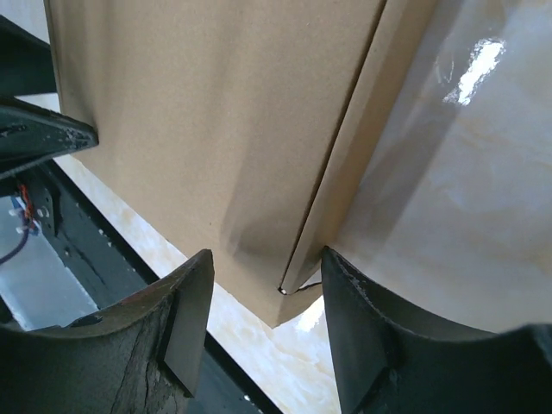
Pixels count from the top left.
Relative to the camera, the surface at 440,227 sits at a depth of 12.7 centimeters.
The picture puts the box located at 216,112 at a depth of 13.5 centimeters.
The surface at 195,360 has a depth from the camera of 11.1 centimeters.
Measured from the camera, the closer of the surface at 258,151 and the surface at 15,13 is the surface at 258,151.
